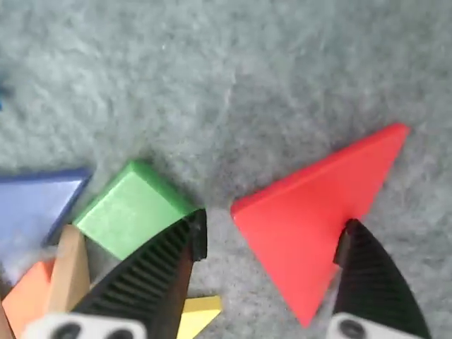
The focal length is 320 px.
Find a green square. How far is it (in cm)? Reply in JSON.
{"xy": [138, 204], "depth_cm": 11.8}
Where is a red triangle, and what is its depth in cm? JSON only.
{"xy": [291, 222], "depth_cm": 11.5}
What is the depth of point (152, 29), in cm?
10.4
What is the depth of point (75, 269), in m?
0.126
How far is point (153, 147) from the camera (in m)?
0.119
